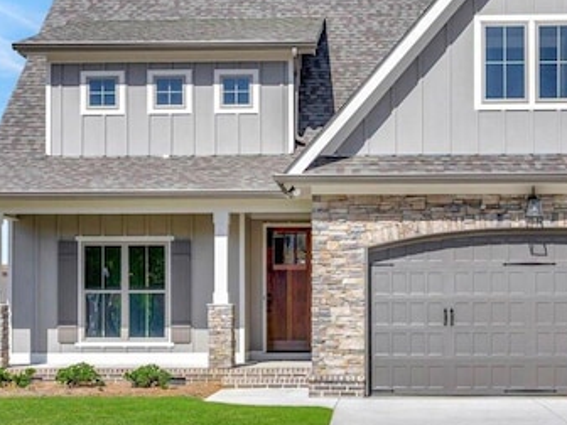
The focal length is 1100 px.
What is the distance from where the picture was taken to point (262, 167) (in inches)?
689

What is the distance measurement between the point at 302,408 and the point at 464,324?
2826 mm

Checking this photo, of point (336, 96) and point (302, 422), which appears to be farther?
point (336, 96)

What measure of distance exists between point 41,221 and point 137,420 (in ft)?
23.2

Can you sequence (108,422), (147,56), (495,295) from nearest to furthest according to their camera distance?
1. (108,422)
2. (495,295)
3. (147,56)

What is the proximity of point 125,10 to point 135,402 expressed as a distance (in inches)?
352

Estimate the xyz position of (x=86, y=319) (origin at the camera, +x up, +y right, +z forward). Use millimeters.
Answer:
(-1756, -3220, 18371)

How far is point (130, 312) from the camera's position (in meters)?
18.3

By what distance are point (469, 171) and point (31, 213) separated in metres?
7.09

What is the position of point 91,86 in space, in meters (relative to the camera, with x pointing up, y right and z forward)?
(2.08, -3.16, 18.38)

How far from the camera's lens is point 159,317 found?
720 inches

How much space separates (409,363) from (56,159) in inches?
276

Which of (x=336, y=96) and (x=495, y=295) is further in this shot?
(x=336, y=96)

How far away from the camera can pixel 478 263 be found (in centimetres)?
1491

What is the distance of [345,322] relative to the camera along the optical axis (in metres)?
15.0

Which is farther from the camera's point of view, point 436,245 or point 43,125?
point 43,125

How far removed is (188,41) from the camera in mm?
17604

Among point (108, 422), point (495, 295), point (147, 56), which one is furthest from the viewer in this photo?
point (147, 56)

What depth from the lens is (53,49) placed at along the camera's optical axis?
17.8m

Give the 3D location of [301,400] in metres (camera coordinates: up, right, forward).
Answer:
(-2.48, 0.24, 14.60)

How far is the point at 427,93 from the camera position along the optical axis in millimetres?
14911

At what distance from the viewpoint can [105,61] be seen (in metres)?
18.1

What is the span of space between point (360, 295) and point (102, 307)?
532cm
